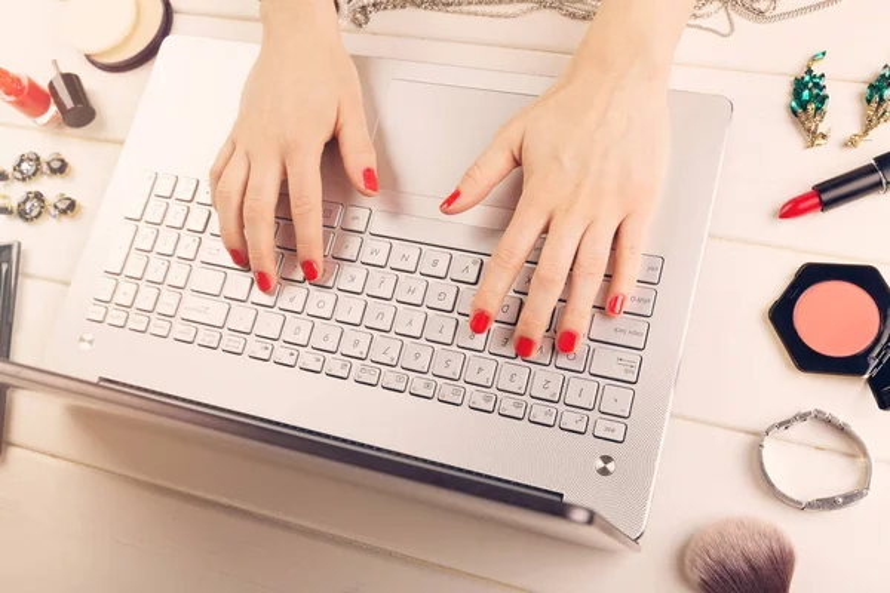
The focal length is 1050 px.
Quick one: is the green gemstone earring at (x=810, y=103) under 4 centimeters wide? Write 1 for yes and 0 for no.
1
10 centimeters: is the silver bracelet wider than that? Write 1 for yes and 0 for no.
0
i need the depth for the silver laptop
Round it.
Approx. 66 centimeters.
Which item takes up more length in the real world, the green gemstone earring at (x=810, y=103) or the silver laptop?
The silver laptop.
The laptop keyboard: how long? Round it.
Approx. 34 centimeters.
